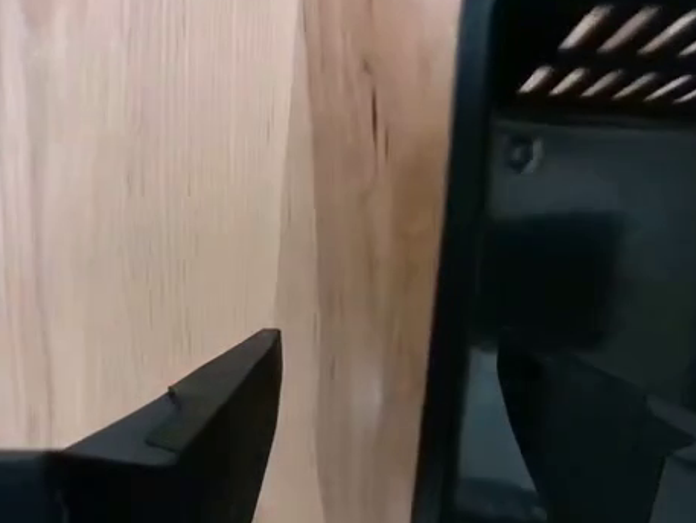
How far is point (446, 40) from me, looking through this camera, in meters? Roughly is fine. 0.13
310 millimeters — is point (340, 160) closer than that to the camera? Yes.
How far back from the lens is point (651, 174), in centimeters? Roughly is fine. 13
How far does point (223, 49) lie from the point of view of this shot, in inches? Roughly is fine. 5
